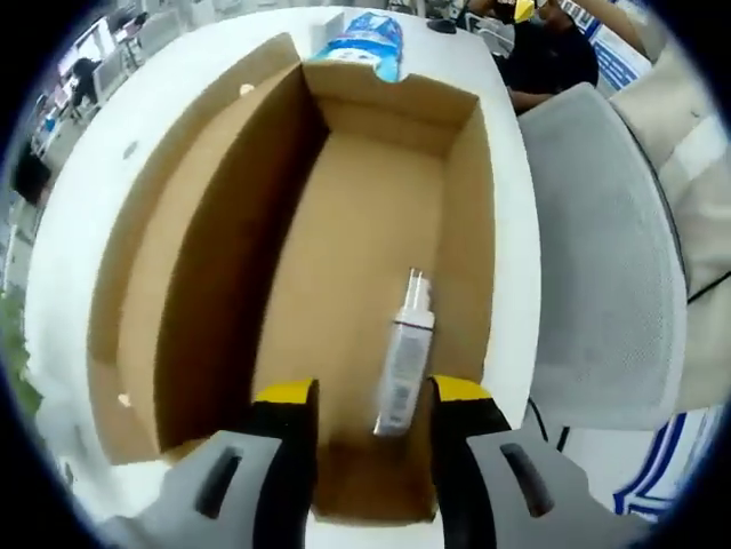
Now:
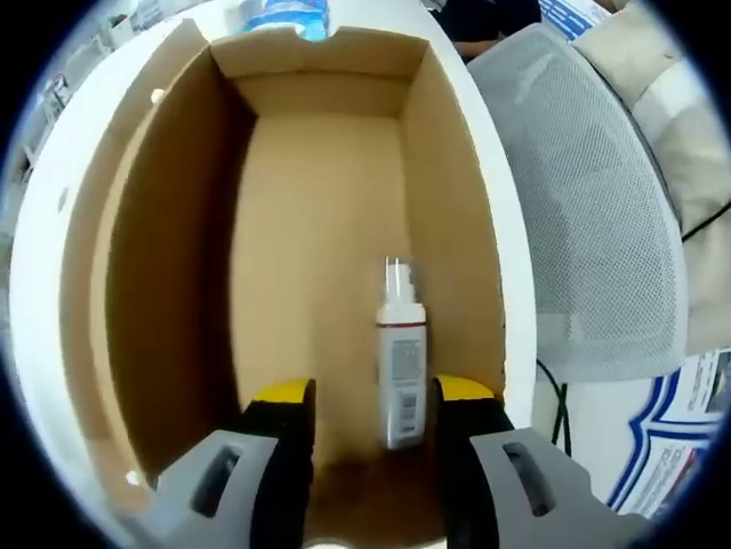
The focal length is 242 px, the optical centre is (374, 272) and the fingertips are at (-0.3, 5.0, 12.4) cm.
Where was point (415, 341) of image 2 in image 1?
[420, 343]
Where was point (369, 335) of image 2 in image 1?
[383, 334]
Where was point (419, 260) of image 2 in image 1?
[438, 278]
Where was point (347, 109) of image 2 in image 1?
[404, 143]
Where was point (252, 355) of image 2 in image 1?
[280, 338]
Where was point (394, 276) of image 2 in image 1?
[415, 286]
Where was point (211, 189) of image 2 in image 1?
[281, 184]
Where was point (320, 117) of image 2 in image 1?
[381, 145]
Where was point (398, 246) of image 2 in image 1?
[423, 265]
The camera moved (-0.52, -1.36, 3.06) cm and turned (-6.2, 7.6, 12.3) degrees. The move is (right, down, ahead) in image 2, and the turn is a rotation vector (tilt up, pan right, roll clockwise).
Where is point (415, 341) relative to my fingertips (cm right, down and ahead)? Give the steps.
Match in image 1: (420, 343)
Lens distortion: small
Corrected for the turn = (420, 343) rotated by (6.2, -7.6, -12.3) degrees = (398, 307)
Disparity in y = 307 - 341 = -34 px
Pixels from centre = 307 - 272 = 35 px
Depth = (focal length × move down - pixels from centre × move ahead) / disparity = (242 × (-1.36) - 35 × 3.06) / (-34) = (-329.12 - 107.1) / (-34) = -436.22 / (-34) = 12.8 cm
Right of the camera ≈ 2.2 cm
Down from the camera ≈ 3.8 cm
Offset = (right, down, depth) - fingertips = (2.2, 3.8, 12.8) - (-0.3, 5.0, 12.4) = (2.5, -1.2, 0.4) cm
Between the fingers? maybe
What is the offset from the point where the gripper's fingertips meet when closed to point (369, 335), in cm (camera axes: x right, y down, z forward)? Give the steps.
Match in image 1: (383, 334)
Lens distortion: small
Corrected for the turn = (383, 334) rotated by (6.2, -7.6, -12.3) degrees = (361, 307)
Disparity in y = 307 - 335 = -28 px
Pixels from centre = 307 - 272 = 35 px
Depth = (focal length × move down - pixels from centre × move ahead) / disparity = (242 × (-1.36) - 35 × 3.06) / (-28) = (-329.12 - 107.1) / (-28) = -436.22 / (-28) = 15.6 cm
Right of the camera = (x - centre x) × depth / focal length = (369 - 374) × 15.6 / 242 = -0.3 cm
Down from the camera = (y - centre y) × depth / focal length = (335 - 272) × 15.6 / 242 = 4.1 cm
Offset = (right, down, depth) - fingertips = (-0.3, 4.1, 15.6) - (-0.3, 5.0, 12.4) = (0.0, -0.9, 3.2) cm
Between the fingers? no
